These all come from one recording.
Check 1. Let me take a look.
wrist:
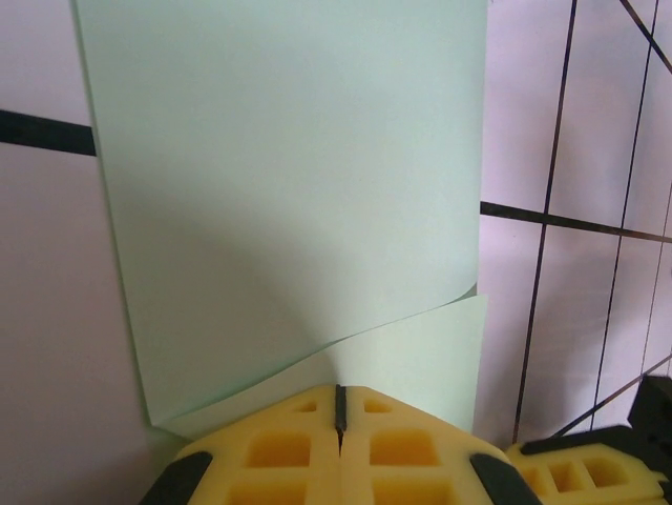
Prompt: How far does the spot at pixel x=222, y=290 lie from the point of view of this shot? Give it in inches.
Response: 3 inches.

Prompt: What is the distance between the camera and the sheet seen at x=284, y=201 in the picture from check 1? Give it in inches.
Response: 3 inches.

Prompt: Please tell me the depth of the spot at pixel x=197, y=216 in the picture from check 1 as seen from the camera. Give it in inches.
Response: 3 inches.

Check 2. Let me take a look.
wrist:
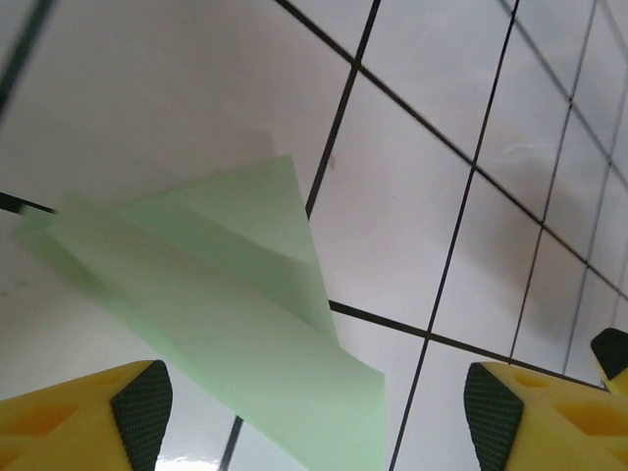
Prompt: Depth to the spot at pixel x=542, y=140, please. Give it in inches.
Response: 11 inches.

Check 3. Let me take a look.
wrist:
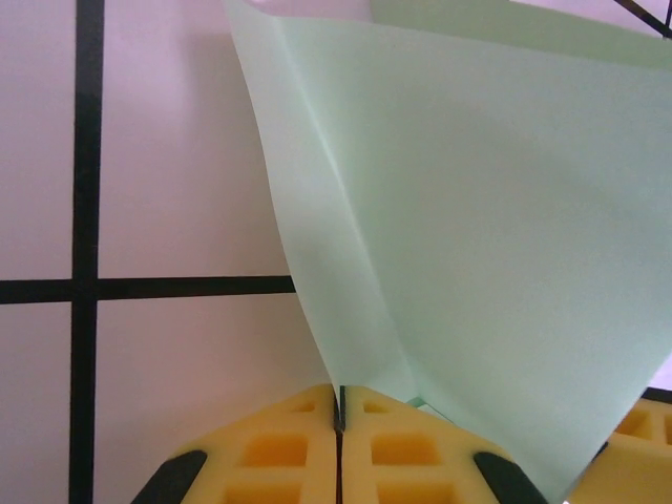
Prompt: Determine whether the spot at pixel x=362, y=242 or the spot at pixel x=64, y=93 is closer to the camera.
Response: The spot at pixel x=64, y=93.

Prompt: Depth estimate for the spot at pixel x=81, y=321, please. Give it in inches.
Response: 3 inches.

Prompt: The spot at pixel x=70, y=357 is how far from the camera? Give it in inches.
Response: 3 inches.

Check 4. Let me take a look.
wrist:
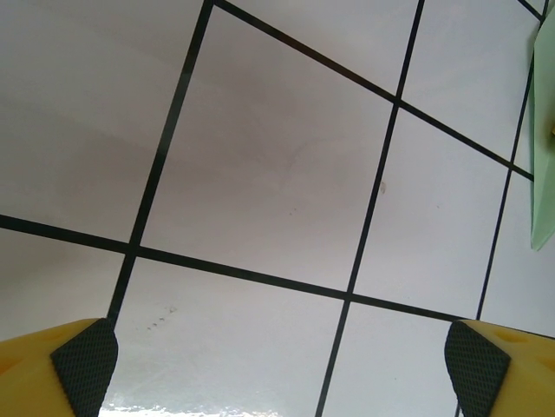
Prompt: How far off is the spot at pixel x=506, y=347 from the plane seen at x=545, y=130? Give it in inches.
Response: 9 inches.

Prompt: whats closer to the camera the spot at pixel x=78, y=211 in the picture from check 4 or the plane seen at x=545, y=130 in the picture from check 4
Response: The spot at pixel x=78, y=211 in the picture from check 4.

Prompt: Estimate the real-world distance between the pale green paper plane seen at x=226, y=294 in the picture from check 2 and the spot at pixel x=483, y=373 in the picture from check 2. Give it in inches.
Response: 3 inches.

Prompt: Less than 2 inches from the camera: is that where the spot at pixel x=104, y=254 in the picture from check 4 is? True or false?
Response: False.

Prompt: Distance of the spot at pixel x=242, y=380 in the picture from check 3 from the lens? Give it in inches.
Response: 4 inches.

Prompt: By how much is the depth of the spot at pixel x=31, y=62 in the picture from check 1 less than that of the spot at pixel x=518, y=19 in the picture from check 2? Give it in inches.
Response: 7 inches.

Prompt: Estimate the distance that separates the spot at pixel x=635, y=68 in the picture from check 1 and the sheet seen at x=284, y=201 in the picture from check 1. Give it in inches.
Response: 9 inches.

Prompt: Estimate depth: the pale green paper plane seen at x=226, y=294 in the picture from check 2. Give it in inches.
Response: 5 inches.

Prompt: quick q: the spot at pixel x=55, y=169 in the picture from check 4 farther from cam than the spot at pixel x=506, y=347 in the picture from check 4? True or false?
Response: True.

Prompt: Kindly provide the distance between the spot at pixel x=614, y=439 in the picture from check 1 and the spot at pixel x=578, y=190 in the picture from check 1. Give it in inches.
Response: 4 inches.

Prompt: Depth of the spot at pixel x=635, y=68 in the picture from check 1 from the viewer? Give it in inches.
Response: 8 inches.

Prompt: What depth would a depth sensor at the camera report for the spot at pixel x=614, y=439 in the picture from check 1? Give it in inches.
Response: 5 inches.

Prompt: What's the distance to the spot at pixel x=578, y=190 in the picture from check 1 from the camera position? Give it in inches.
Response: 7 inches.

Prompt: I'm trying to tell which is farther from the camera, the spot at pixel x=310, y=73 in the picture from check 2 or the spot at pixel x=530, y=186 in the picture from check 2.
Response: The spot at pixel x=530, y=186 in the picture from check 2.

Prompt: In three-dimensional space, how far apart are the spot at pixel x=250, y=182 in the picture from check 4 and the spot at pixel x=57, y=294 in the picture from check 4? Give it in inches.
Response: 3 inches.

